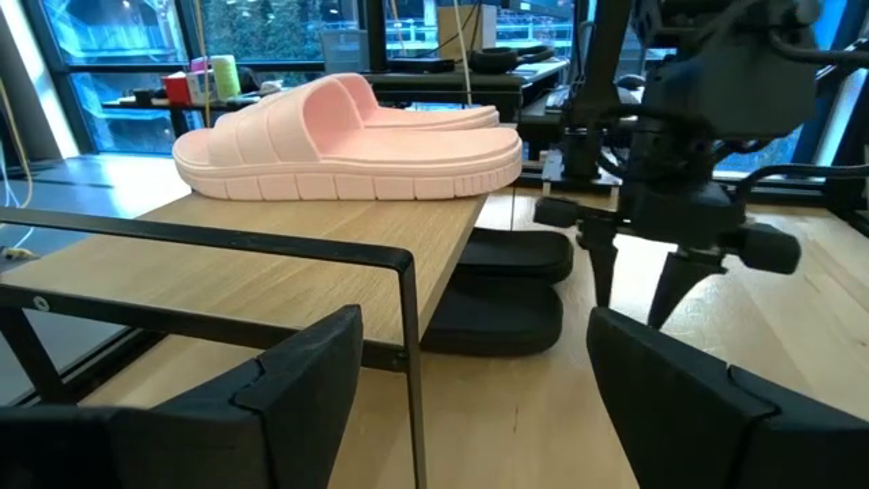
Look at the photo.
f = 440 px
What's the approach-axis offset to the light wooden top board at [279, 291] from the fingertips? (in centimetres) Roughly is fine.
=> Still 7 cm.
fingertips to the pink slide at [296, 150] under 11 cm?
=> No
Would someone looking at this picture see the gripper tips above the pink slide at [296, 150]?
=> No.
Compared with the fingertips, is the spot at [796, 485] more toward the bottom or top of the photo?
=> The spot at [796, 485] is closer to the bottom edge than the fingertips.
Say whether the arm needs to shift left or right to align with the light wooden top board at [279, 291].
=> I'm going with left.
